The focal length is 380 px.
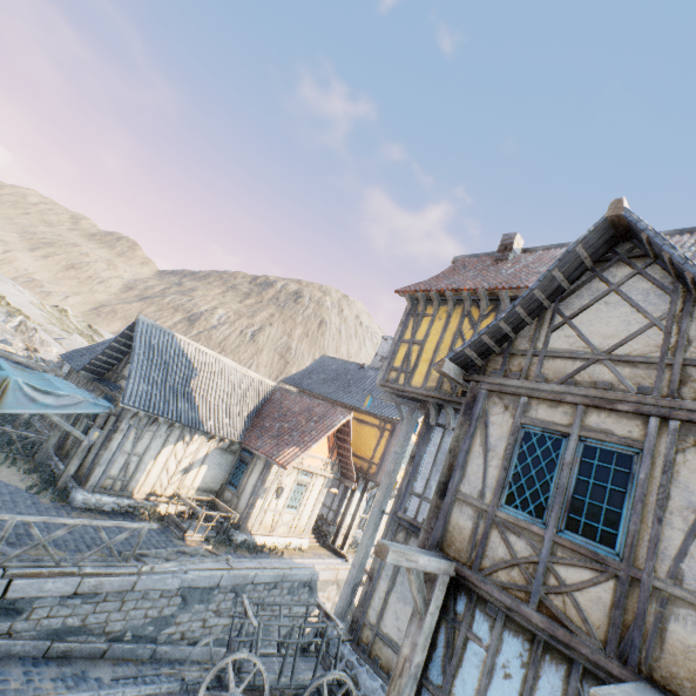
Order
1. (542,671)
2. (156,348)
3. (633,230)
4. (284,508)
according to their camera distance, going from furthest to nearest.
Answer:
(284,508) → (156,348) → (633,230) → (542,671)

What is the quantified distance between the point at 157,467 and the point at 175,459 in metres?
0.66

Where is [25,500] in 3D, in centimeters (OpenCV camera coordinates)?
(-945, 447, 1146)

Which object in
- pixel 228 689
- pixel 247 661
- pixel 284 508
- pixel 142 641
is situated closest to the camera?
pixel 228 689

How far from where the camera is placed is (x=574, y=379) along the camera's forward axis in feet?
18.5

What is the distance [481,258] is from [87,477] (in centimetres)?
1535

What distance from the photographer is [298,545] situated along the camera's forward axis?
56.7 ft

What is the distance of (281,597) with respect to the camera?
14333 mm

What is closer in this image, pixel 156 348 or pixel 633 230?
pixel 633 230

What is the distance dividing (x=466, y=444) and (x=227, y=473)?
13.2 meters

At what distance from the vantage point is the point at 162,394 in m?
14.2

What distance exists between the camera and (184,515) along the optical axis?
14.6m

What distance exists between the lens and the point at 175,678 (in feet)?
34.1

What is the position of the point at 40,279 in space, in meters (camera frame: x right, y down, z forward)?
(-63.63, -14.18, 79.64)

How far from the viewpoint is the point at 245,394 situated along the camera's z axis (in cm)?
1832

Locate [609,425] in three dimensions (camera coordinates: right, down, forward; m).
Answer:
(3.55, 1.05, 4.99)

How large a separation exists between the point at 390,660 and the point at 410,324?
317 inches

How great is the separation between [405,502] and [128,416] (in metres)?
10.0

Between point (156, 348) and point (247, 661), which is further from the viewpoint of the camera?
point (156, 348)

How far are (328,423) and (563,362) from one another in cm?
1197

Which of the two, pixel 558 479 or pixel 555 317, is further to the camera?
pixel 555 317

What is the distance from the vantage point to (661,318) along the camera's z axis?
5085mm

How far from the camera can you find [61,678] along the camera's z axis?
8430mm
